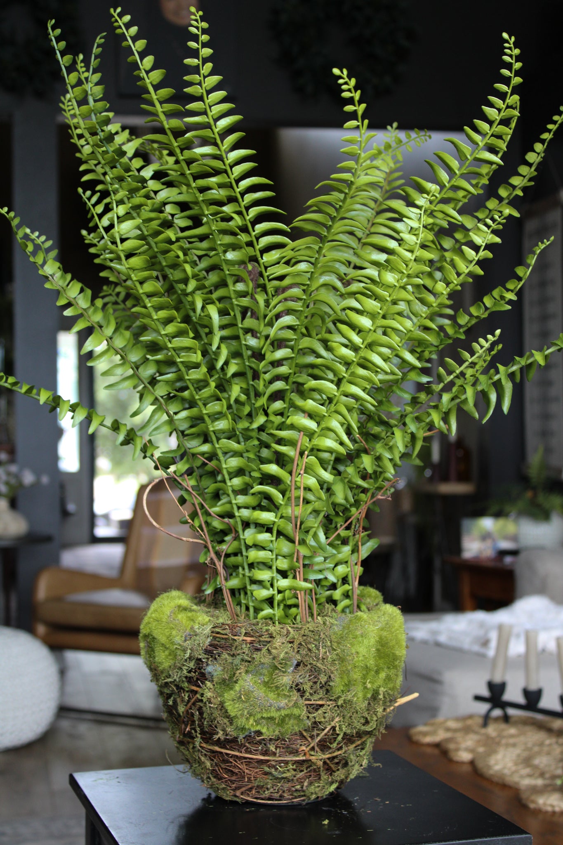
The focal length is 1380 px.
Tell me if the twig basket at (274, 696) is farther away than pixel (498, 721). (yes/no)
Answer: no
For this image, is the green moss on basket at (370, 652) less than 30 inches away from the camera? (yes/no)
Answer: no
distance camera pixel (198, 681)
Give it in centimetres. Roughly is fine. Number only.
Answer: 119
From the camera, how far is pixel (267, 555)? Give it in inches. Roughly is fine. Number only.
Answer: 47
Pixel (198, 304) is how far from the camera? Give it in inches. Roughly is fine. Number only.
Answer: 47
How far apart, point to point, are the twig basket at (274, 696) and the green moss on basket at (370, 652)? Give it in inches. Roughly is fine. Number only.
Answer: 4
